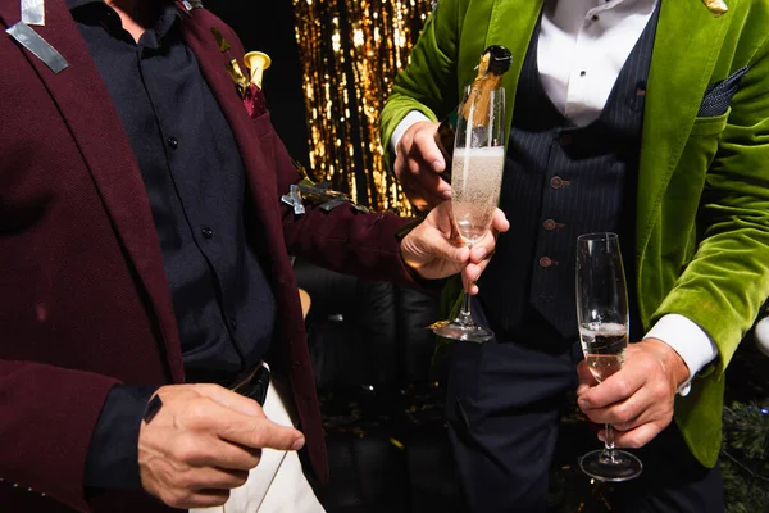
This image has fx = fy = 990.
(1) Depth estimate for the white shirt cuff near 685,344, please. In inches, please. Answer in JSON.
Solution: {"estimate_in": 38.0}
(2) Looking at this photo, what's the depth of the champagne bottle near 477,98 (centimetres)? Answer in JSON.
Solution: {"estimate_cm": 96.2}
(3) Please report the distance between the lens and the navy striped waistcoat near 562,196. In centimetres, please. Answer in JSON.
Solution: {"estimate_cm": 107.5}
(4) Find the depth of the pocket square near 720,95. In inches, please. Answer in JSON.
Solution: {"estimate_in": 38.8}
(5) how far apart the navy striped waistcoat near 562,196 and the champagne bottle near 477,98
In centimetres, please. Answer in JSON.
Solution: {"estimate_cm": 17.7}
